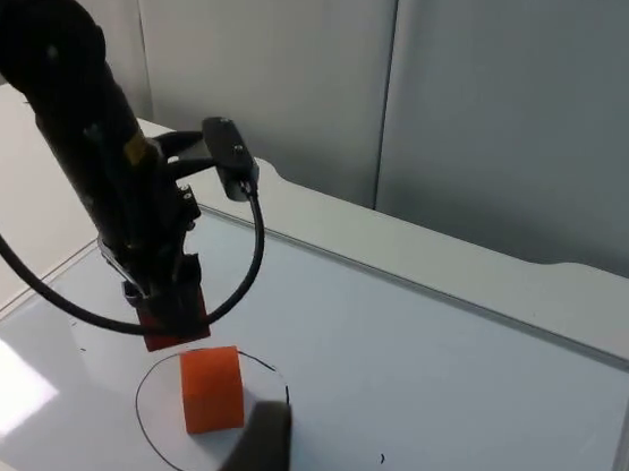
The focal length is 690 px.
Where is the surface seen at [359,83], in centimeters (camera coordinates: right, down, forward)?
(5.5, -18.4, 84.7)

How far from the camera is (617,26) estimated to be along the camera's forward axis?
670 mm

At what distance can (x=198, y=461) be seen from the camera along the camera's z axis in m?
0.56

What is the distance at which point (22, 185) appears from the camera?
2.883ft

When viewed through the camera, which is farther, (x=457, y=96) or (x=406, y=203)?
(x=406, y=203)

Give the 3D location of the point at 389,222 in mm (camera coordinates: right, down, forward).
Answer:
(92, -16, 848)

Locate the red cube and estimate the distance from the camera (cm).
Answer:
(184, 341), 51.6 cm

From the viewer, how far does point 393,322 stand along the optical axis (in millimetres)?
698

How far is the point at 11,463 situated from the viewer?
1.807 feet

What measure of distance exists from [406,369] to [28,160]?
589 millimetres

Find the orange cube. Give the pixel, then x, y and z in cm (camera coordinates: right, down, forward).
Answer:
(211, 391), at (-8.3, 12.5, 54.9)

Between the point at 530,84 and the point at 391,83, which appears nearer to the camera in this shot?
the point at 530,84

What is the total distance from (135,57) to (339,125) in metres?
0.34

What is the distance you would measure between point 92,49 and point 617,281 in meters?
0.62

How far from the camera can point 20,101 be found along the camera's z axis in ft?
3.46

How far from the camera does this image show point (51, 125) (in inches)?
15.43

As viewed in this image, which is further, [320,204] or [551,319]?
[320,204]

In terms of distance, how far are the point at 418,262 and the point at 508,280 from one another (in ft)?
0.33

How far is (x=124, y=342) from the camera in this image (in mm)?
658
